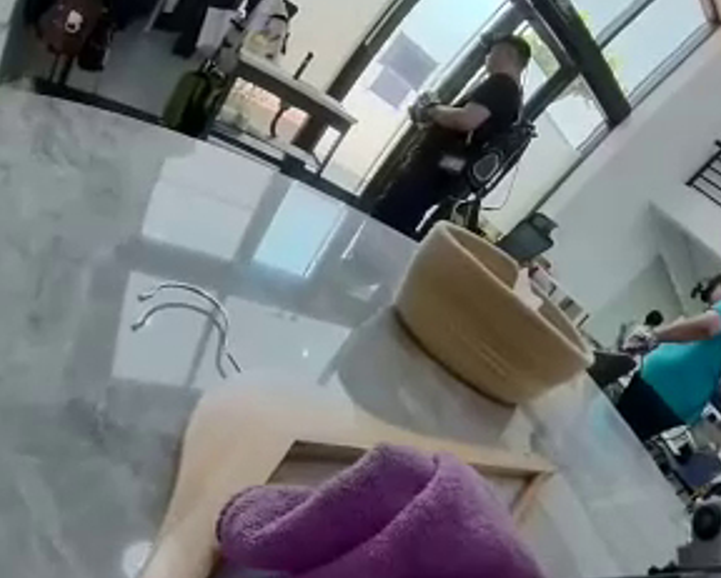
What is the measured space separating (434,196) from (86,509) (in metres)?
1.857

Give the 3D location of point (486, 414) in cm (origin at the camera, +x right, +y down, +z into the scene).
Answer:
(10.8, 10.4, 30.0)

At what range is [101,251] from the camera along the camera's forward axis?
0.208 m

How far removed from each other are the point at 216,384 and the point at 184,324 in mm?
45

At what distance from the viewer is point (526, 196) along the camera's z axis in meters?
4.100

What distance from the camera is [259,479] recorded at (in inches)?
5.13

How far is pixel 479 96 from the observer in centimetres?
168.7

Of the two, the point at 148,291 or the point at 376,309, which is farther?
the point at 376,309

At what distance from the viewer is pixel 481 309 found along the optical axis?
0.991 ft

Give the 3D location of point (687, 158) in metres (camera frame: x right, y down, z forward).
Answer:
(3.772, -1.916, 3.773)

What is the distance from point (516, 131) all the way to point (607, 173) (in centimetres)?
285.8

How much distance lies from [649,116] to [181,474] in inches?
192.18

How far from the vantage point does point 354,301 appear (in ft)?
1.093

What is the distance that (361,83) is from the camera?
312.9 centimetres

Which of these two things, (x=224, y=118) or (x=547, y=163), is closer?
(x=224, y=118)

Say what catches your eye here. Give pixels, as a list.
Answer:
- cloth (371, 536)

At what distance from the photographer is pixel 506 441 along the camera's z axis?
280mm

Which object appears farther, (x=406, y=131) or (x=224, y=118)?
(x=406, y=131)
